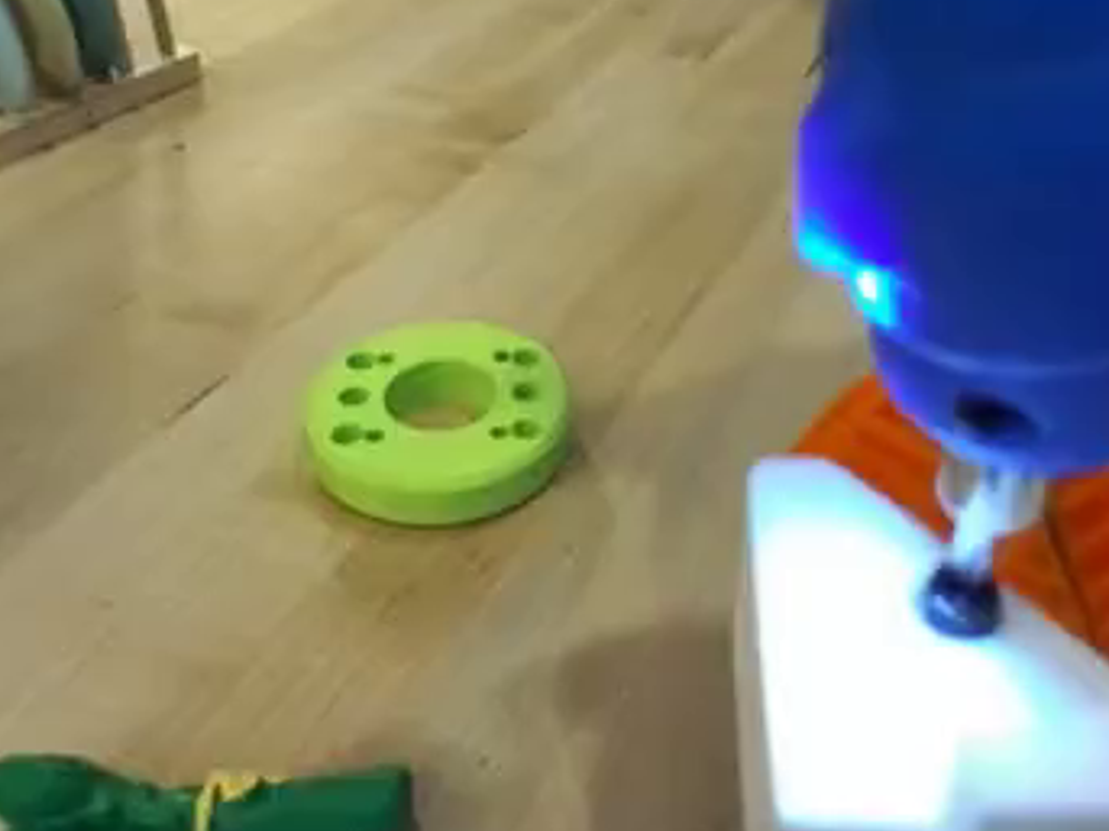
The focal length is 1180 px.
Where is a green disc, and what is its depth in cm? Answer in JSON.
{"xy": [438, 409], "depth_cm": 41.6}
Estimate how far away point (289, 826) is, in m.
0.273
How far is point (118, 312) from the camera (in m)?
0.458
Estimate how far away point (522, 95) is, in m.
0.632
